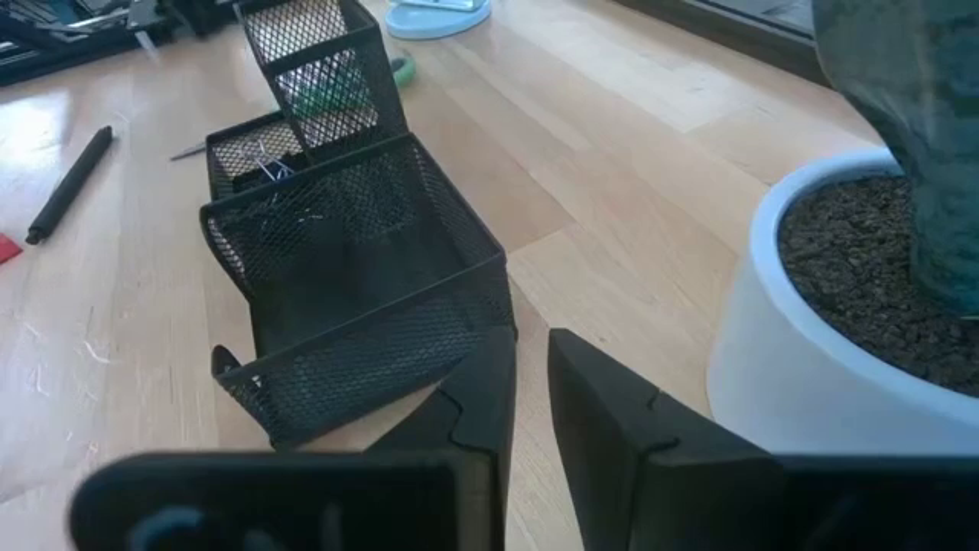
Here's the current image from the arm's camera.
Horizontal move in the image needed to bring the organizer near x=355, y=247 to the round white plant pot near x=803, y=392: right.
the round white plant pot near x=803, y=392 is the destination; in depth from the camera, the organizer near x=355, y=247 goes closer
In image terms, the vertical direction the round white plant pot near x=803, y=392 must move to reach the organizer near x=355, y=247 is up.
